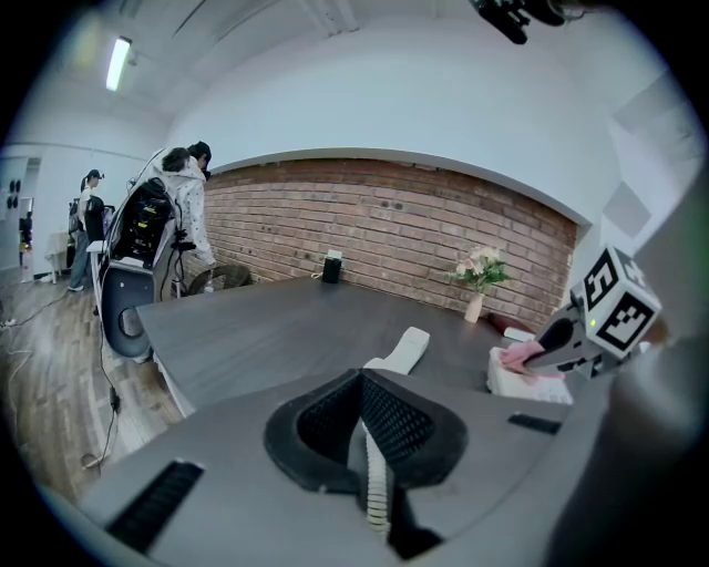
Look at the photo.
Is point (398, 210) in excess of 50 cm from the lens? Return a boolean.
true
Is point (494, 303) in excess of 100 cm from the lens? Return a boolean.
false
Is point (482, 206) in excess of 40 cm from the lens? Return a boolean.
true
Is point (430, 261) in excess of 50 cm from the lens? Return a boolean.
true
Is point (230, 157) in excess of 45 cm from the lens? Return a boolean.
true
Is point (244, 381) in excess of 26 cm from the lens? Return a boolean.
false
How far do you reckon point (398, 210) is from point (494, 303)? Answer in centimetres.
68.6
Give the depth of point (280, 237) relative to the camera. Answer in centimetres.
100.0
